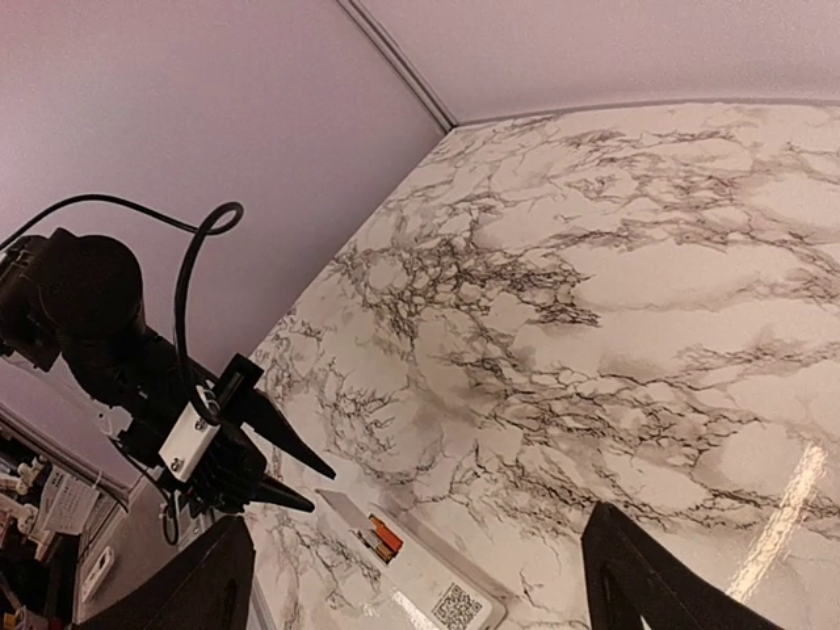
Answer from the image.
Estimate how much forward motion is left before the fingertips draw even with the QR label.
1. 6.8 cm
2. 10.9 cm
1.
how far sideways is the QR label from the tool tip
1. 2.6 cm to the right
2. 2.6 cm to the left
1.
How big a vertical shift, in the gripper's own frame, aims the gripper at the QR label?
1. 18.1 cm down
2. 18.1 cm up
1.
